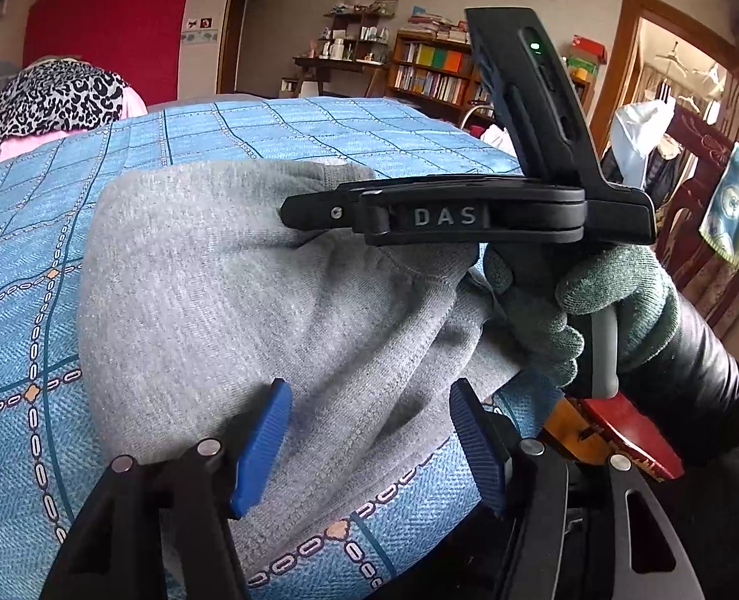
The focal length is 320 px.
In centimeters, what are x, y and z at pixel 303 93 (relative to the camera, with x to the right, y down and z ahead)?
(-76.2, -238.6, 305.8)

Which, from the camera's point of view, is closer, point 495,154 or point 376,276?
point 376,276

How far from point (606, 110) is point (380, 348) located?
2446 mm

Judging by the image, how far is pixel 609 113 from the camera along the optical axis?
1416 millimetres

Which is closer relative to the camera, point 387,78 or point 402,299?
point 402,299

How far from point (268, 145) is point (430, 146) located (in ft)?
1.073

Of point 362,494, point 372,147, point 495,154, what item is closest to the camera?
point 362,494

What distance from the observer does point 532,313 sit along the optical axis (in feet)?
0.474

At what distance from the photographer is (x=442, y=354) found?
6.28 inches

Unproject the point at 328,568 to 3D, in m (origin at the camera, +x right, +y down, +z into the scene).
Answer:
(-0.020, 0.126, 0.109)

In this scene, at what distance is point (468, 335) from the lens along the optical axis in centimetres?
16.6

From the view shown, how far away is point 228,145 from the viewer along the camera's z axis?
447mm

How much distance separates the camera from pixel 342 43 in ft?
8.085

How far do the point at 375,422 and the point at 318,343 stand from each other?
42 millimetres

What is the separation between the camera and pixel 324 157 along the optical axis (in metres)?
0.446

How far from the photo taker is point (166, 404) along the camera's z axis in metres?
0.093

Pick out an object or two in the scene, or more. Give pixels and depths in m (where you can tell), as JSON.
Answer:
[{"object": "bookshelf", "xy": [427, 72], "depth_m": 2.146}, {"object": "blue checked bedspread", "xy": [23, 251]}, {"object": "open doorway", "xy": [693, 89]}]

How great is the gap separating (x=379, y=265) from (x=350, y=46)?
11.604 ft
